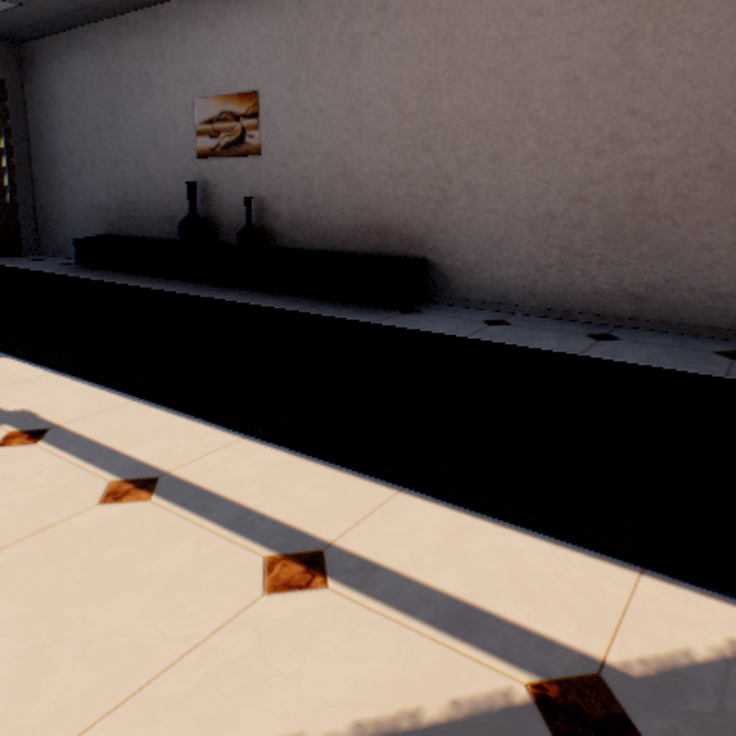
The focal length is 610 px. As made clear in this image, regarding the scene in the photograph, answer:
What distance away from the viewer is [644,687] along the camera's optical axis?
1343 millimetres

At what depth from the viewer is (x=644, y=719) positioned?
4.17 feet

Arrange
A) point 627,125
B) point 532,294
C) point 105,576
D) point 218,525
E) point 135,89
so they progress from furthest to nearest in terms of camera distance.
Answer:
1. point 135,89
2. point 532,294
3. point 627,125
4. point 218,525
5. point 105,576

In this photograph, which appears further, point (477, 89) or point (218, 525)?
point (477, 89)

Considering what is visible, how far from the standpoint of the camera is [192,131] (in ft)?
21.0

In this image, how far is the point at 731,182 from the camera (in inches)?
145

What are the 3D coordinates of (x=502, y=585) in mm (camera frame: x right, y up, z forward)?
(345, -540, 1647)

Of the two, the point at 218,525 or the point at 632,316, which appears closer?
the point at 218,525

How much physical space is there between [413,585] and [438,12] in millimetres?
4408

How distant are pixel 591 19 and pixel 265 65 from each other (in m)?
3.12

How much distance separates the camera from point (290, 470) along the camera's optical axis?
2.25 m

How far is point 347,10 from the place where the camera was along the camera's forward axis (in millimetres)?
4905

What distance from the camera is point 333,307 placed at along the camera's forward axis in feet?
16.4

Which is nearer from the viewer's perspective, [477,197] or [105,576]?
[105,576]

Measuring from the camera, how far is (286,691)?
4.39 feet

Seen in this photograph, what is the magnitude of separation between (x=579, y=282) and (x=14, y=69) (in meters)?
8.32

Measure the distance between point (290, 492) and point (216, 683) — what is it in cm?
78

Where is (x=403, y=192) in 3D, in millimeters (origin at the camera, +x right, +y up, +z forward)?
(314, 1540, 5054)

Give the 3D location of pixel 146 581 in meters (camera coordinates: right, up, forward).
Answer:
(-0.58, -0.54, 1.67)

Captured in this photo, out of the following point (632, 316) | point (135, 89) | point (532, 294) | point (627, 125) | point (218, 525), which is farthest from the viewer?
point (135, 89)

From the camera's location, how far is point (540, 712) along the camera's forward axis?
129 centimetres

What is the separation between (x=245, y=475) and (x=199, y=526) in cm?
33

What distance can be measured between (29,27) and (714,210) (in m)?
8.05
